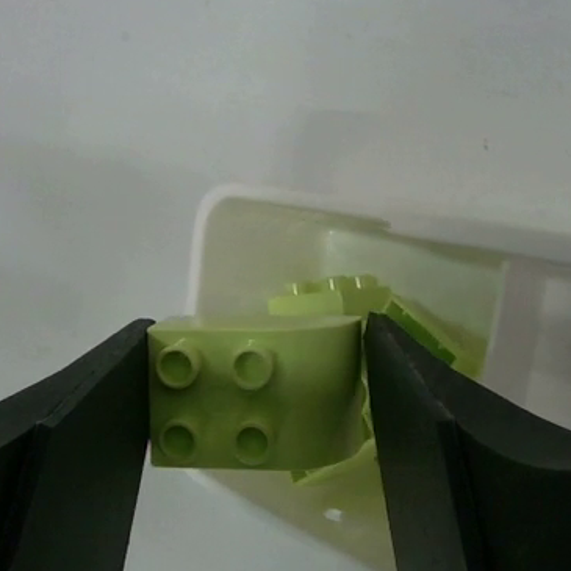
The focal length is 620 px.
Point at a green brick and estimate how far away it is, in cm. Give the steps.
Position in the image: (254, 393)
Endpoints: (150, 393), (362, 393)
Apparent span = 362 - 150 = 212 px
True span ≈ 4.7 cm
Distance from the camera = focal length × true span / apparent span = 620 × 4.7 / 212 = 13.7 cm
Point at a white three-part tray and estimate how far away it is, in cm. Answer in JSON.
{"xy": [553, 299], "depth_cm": 18.3}
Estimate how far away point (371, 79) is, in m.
0.229
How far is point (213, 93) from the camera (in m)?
0.282
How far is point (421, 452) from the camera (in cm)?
9.1
